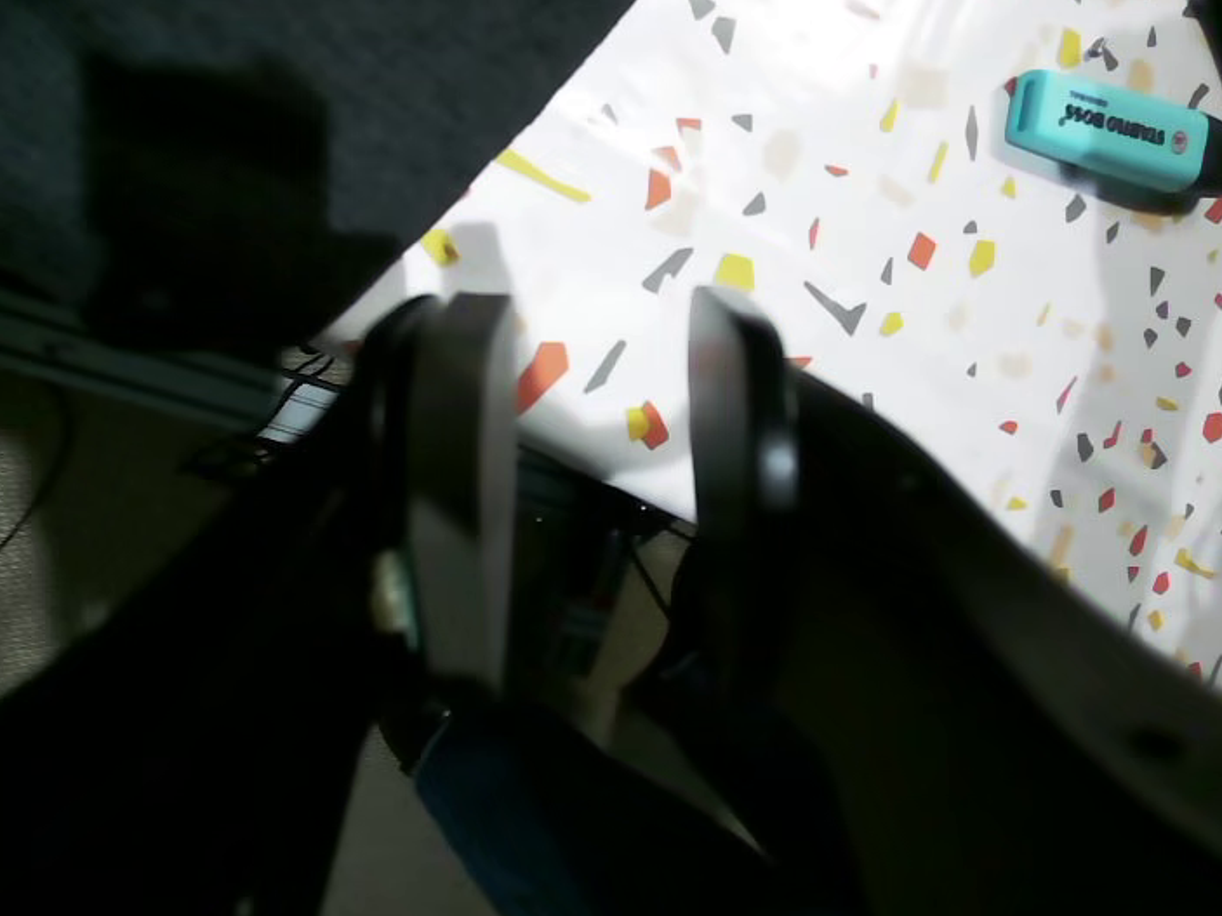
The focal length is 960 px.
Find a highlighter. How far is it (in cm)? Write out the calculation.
Location: (1139, 141)
Opposite edges: (1118, 180), (1143, 97)
Size in the image = sqrt((1143 - 1118)^2 + (180 - 97)^2) = 87 px
Actual size ≈ 2.6 cm
Distance = focal length * actual size / size in the image = 960 * 2.6 / 87 = 28.7 cm
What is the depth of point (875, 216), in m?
0.269
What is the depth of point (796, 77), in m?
0.250
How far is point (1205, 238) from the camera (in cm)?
33.3
